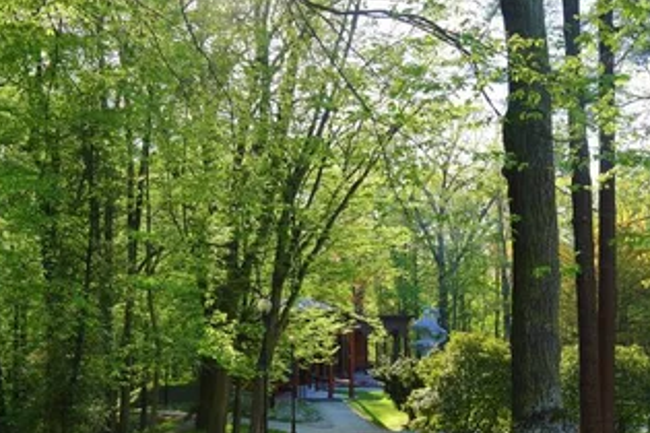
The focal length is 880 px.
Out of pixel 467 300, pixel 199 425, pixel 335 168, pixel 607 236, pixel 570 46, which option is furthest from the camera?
pixel 467 300

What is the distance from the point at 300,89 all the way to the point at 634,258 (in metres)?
19.8

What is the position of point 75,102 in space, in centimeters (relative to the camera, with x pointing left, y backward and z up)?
(494, -1707, 227)

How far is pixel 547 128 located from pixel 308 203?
1557 centimetres

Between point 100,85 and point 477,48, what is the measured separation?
10755mm

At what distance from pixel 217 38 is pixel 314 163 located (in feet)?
12.1

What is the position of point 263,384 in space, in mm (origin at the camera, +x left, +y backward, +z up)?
(1573, -21953, -4263)

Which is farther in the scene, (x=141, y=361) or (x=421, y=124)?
(x=141, y=361)

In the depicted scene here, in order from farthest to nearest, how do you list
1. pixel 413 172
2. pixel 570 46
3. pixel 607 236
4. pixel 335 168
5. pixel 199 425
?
1. pixel 199 425
2. pixel 335 168
3. pixel 607 236
4. pixel 570 46
5. pixel 413 172

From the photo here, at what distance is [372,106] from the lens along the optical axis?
30.2ft

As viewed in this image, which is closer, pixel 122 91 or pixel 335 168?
pixel 122 91

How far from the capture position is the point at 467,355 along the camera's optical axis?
24244 mm

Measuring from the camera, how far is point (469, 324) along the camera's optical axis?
2494 inches

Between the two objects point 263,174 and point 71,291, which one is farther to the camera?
point 263,174

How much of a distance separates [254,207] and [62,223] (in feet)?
13.6

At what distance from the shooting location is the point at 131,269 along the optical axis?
1954cm

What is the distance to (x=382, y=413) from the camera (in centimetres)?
3963

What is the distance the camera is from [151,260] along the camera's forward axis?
2244 cm

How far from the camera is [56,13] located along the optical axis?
443 inches

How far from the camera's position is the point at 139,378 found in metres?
22.5

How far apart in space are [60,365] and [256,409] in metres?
8.68

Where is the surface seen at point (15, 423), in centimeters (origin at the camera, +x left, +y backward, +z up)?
(955, -2603, -640)

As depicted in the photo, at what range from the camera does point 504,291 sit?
4879 cm
